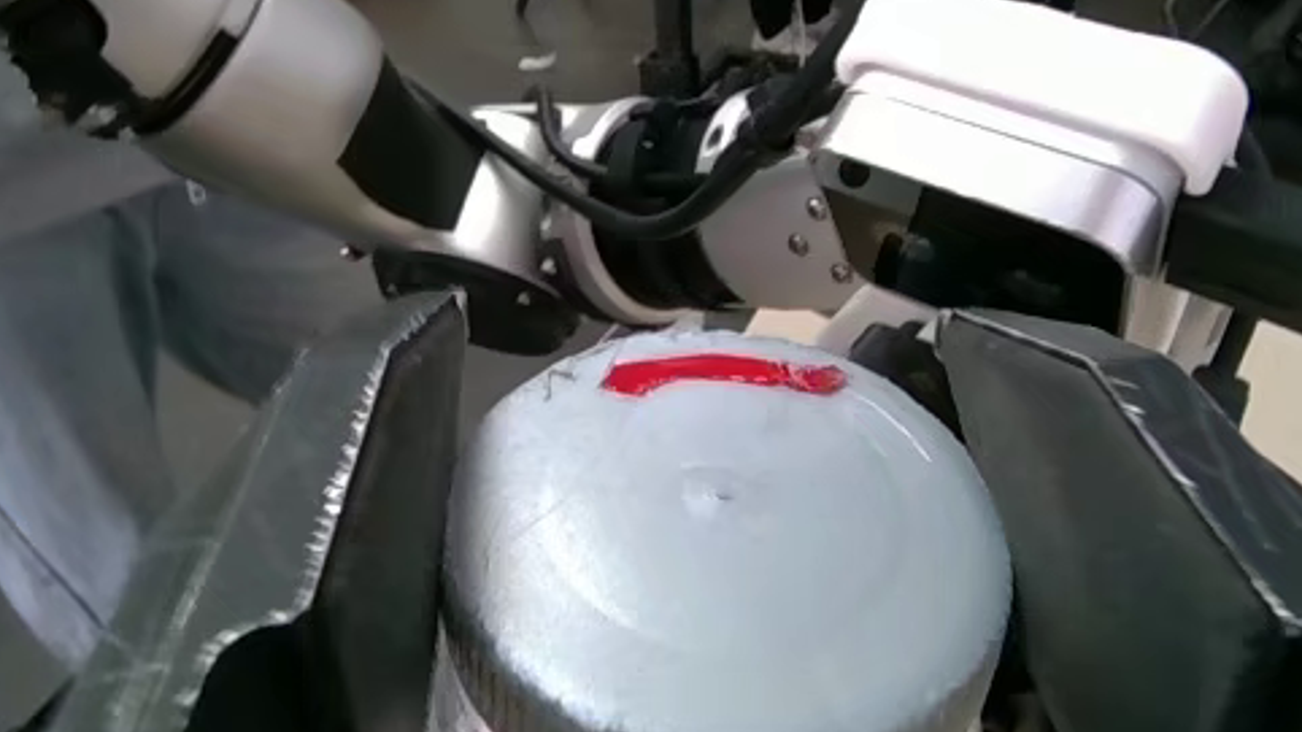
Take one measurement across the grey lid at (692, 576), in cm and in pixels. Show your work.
Physical size ≈ 4.2 cm
Opposite edges: (447, 576), (1008, 576)
Apparent size = 1008 - 447 = 561 px
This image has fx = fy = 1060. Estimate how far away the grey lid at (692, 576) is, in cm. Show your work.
Distance from the camera = focal length * physical size / apparent size = 1060 * 4.2 / 561 = 7.9 cm
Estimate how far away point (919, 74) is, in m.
0.138
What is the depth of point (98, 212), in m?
0.691
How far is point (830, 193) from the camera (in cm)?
14.8
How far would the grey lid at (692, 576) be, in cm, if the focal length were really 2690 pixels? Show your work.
Distance from the camera = focal length * physical size / apparent size = 2690 * 4.2 / 561 = 20.1 cm
